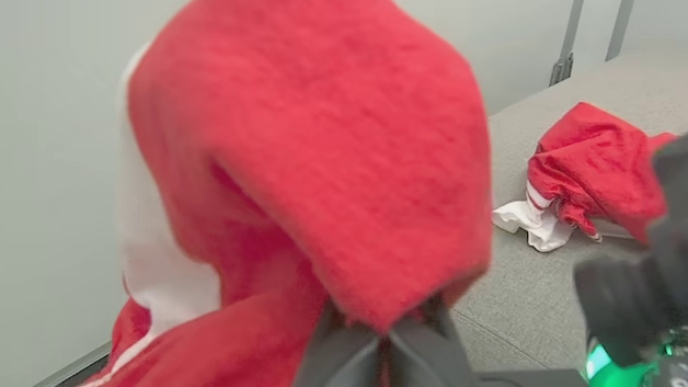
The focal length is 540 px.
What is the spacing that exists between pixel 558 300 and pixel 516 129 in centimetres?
33.4

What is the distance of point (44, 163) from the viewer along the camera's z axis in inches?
24.31

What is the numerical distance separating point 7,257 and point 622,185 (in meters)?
0.644

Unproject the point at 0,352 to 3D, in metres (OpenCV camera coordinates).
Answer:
(-0.403, 0.188, 0.655)

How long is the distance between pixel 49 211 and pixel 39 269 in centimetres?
7.4

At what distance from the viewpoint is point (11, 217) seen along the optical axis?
61.3 cm

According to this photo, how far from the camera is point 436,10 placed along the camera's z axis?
1.002 meters

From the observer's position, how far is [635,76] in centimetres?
89.2

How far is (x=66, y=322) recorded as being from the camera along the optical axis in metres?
0.707

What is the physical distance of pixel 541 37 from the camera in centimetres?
133.9

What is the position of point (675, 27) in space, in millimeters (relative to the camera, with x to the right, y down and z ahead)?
(805, -404, 1232)

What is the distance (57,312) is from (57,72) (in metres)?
0.298

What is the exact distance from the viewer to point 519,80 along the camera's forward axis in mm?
1338

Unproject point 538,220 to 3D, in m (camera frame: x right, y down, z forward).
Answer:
(0.178, 0.025, 0.471)

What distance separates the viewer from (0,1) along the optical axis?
1.752 ft

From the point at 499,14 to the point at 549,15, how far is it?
24.4cm

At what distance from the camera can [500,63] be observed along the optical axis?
4.067 feet
